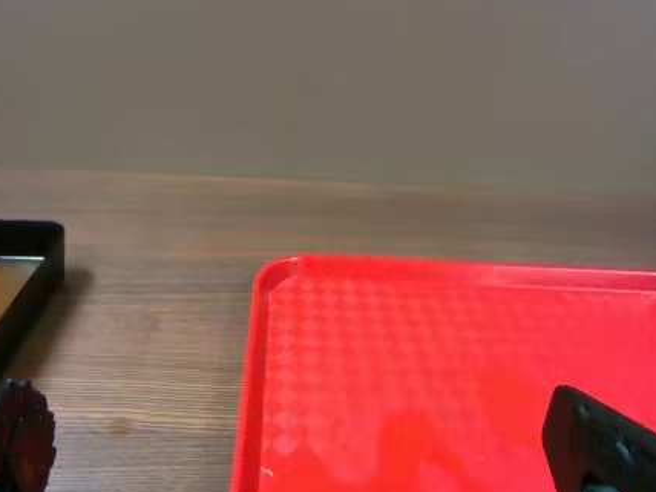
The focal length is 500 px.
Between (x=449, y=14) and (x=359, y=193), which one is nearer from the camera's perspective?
(x=449, y=14)

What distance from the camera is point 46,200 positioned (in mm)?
508

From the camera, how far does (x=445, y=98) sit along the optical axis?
56.7cm

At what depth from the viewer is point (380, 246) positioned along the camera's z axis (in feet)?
1.60

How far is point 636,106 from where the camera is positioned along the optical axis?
1.928 ft

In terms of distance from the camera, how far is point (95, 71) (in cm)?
52.3

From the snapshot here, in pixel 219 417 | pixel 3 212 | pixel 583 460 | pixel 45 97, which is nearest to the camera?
pixel 583 460

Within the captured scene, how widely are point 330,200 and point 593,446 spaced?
49.4cm

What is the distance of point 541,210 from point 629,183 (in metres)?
0.14

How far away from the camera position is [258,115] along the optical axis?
56.3cm

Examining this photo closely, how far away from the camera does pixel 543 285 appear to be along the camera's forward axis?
447 millimetres

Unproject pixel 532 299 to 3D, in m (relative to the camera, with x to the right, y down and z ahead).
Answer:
(0.171, 0.045, 0.428)

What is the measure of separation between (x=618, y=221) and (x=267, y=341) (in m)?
0.45

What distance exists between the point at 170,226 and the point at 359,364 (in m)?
0.25

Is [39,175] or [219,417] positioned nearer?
[219,417]

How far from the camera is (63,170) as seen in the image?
0.57 meters

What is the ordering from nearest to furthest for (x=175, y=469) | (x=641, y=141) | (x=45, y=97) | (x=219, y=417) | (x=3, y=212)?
(x=175, y=469) < (x=219, y=417) < (x=3, y=212) < (x=45, y=97) < (x=641, y=141)

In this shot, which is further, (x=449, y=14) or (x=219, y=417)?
(x=449, y=14)

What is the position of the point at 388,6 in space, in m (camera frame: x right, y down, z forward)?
(0.061, -0.246, 0.510)

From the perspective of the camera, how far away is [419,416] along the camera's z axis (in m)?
0.31

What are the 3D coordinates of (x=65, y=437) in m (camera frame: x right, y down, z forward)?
(-0.149, 0.108, 0.272)

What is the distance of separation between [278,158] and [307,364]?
318 mm

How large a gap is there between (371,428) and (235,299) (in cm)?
15.4
